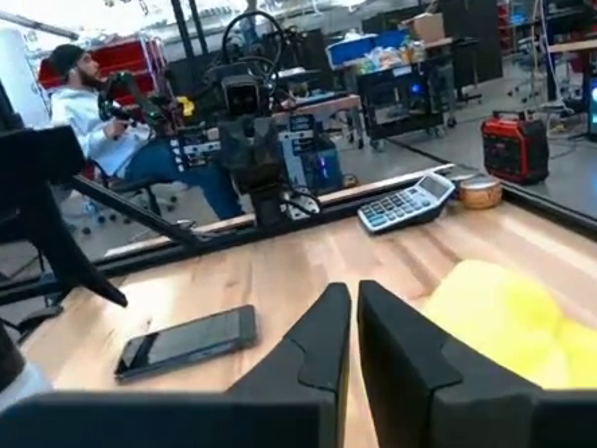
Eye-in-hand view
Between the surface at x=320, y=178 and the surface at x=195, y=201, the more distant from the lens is the surface at x=195, y=201.
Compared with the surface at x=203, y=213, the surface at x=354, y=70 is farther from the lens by 1.07 meters.
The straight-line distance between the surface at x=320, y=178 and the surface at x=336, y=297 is 2.75 meters.
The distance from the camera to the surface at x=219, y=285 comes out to 0.63 meters.
